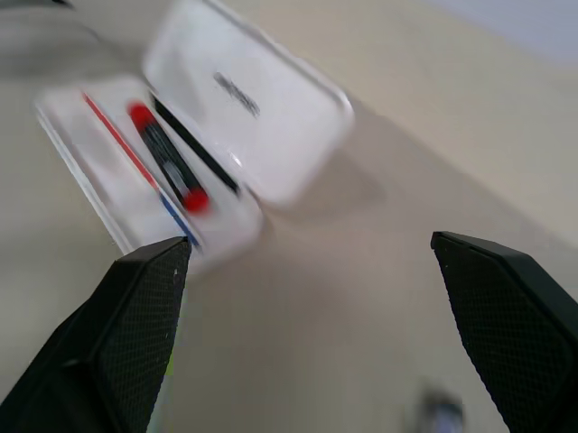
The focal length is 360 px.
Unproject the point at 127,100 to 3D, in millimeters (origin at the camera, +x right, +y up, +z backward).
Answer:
(-141, 104, -318)

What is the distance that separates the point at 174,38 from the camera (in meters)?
0.313

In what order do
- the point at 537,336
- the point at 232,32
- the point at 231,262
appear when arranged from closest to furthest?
the point at 537,336
the point at 231,262
the point at 232,32

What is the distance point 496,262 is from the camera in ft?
0.239

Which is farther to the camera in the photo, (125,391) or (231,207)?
(231,207)

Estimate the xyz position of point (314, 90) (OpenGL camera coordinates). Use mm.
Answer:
(22, 90, -253)

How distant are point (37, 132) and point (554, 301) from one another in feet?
1.095

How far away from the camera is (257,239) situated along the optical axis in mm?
237

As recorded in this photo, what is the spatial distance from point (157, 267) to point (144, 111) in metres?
0.258

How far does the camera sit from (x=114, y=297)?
0.211 ft

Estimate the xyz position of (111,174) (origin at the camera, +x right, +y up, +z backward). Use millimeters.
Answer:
(-126, 30, -258)

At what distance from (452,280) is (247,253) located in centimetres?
15.2

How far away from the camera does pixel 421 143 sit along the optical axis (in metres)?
0.336

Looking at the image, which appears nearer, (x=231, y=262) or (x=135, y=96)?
(x=231, y=262)

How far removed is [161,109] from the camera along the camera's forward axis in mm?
308

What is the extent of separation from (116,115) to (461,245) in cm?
29.8

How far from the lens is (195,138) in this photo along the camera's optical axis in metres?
0.292

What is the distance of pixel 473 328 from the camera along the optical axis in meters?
0.081

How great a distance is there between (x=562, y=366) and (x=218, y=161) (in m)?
0.253

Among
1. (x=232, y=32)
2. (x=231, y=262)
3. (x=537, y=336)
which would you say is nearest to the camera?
(x=537, y=336)

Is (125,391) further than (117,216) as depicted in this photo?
No

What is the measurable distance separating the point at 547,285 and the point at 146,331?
0.255ft

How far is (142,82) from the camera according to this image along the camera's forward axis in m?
0.339
